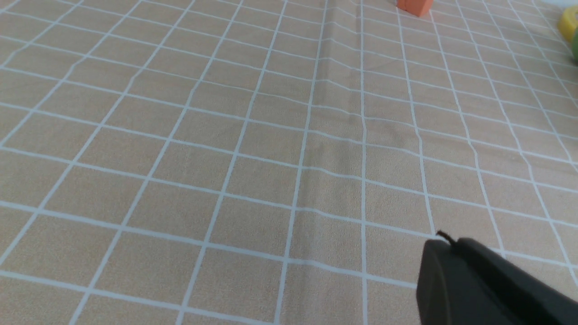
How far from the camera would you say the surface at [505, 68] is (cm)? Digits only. 49.2
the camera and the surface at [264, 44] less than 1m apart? Yep
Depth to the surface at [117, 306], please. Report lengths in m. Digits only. 0.195
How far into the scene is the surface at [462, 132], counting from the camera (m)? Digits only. 0.370
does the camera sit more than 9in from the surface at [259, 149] Yep
